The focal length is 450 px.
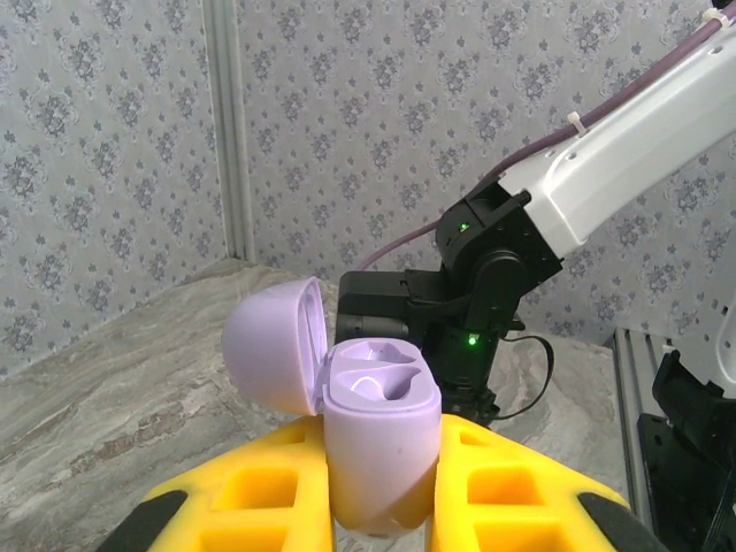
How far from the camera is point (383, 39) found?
2.297 feet

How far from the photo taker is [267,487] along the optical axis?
69 mm

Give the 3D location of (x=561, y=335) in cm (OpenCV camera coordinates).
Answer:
(32.2, 10.0, 77.1)

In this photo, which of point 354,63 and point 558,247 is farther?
point 354,63

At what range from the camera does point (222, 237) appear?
92.4 cm

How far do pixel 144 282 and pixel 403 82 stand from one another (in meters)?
0.541

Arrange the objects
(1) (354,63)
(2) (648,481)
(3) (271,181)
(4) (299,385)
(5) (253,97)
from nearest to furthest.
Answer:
1. (4) (299,385)
2. (2) (648,481)
3. (1) (354,63)
4. (5) (253,97)
5. (3) (271,181)

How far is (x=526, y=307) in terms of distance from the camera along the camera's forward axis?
77.6 cm

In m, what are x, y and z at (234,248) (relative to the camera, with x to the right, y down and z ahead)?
(-0.294, -0.058, 0.951)

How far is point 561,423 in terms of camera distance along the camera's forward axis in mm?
529

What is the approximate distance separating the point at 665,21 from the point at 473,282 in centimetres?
52.4

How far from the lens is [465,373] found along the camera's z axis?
337mm

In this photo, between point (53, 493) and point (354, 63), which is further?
point (354, 63)

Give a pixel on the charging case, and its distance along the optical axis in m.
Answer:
[377,391], 0.077 m

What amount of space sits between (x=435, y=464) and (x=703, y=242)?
0.731m

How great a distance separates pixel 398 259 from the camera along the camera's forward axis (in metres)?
0.840

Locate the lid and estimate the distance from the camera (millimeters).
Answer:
(270,345), 73 millimeters

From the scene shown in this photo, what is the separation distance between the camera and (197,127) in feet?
2.628

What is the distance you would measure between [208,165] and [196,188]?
54 millimetres
